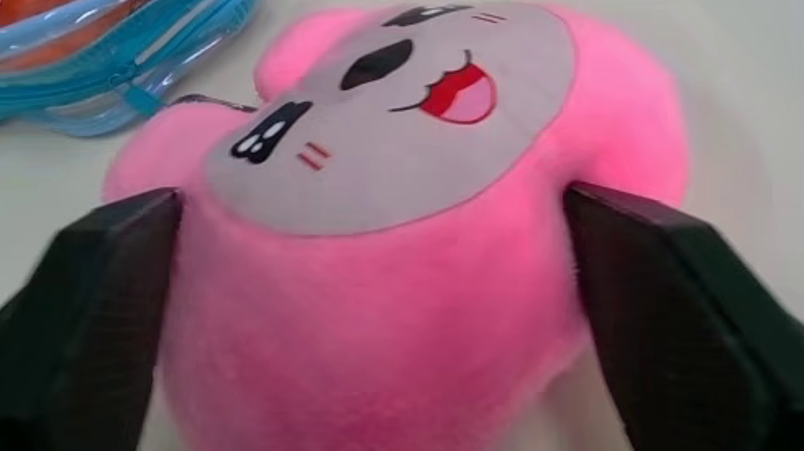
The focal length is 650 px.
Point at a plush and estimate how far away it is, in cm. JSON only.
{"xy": [402, 256], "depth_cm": 7.9}
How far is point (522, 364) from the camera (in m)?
0.09
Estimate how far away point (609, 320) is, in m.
0.08
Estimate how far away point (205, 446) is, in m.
0.09
